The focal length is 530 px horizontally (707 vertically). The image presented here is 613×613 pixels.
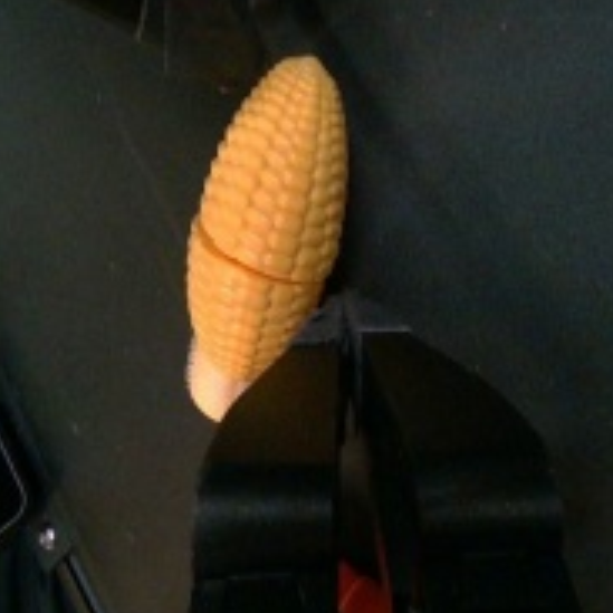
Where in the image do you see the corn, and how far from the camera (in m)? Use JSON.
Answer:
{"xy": [266, 206], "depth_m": 0.122}

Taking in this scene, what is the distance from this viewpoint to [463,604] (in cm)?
7.0

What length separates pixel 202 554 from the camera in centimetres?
7.4

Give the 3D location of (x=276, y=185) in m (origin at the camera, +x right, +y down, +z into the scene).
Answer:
(-0.007, -0.021, 0.122)

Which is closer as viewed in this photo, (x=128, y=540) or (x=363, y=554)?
(x=363, y=554)

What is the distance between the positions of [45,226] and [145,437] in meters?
0.071

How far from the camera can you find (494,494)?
0.073m

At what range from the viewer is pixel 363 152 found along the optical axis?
0.146m

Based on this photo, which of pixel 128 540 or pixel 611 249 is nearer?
pixel 611 249

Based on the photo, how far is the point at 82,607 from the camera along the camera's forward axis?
22.9 cm

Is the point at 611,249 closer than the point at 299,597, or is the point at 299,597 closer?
the point at 299,597

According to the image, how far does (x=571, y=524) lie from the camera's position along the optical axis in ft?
0.450

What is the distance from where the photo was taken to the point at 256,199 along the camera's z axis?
0.122m

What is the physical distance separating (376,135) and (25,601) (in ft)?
1.275

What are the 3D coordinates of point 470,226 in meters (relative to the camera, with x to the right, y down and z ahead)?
(0.043, -0.016, 0.137)

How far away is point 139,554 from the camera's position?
0.664 feet

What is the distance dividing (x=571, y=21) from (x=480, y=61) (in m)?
0.022

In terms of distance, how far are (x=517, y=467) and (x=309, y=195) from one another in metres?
0.068
